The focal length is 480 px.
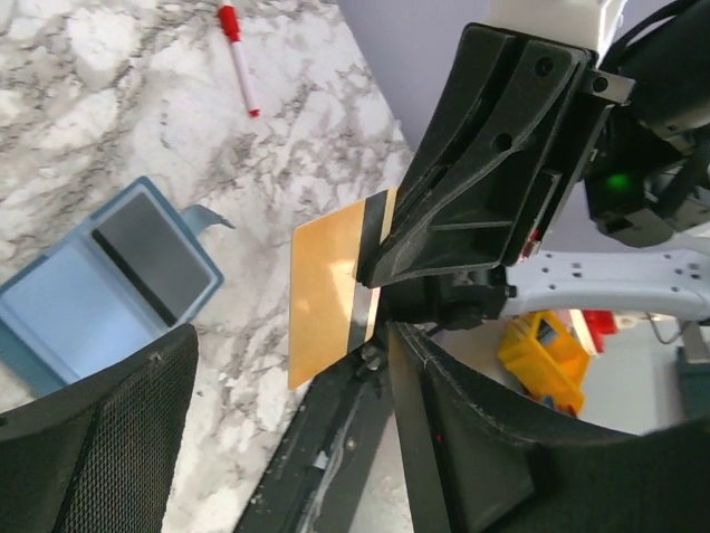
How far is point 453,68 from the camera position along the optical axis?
0.737 ft

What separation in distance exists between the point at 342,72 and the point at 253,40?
0.163 meters

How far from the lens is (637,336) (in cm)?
274.7

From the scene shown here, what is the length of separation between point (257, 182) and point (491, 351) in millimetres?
564

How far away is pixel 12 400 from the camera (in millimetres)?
251

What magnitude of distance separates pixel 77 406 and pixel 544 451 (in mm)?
72

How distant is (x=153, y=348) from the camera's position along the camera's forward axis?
11.4cm

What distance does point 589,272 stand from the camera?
0.494 m

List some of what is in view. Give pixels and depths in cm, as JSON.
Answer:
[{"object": "red pen", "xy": [238, 56], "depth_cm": 45.7}, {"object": "gold card", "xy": [330, 289], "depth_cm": 19.3}]

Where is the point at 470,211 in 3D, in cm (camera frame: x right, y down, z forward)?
(5.4, -2.6, 23.3)

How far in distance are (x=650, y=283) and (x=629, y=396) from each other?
2.411m

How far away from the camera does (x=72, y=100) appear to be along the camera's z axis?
31.4cm

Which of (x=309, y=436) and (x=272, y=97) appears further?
(x=272, y=97)

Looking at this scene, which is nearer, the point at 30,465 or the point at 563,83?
the point at 30,465

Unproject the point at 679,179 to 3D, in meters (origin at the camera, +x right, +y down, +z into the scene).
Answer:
(0.193, -0.052, 0.304)

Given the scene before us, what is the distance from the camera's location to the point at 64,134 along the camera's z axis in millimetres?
304

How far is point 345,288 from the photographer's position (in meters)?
0.200

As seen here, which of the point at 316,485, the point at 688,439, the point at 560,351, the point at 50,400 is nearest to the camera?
the point at 688,439
